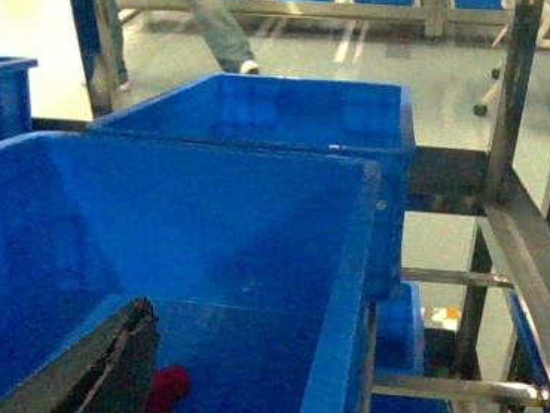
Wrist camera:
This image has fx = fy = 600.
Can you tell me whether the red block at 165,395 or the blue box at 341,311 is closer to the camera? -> the blue box
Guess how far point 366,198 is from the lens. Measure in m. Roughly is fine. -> 0.44 meters
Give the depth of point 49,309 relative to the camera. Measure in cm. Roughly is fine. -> 59 centimeters
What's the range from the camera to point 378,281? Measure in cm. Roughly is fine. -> 59 centimeters
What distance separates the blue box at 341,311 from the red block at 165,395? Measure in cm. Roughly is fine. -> 22 centimeters
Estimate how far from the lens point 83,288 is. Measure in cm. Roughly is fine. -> 62 centimeters
